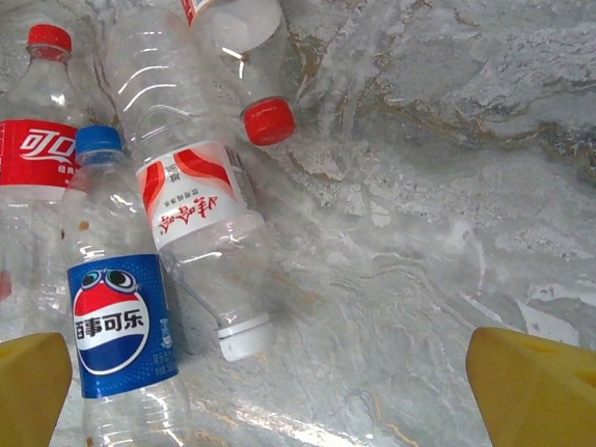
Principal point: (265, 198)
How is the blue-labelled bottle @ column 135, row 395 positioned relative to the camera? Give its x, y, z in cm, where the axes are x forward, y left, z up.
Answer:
[23.0, 7.4, -11.3]
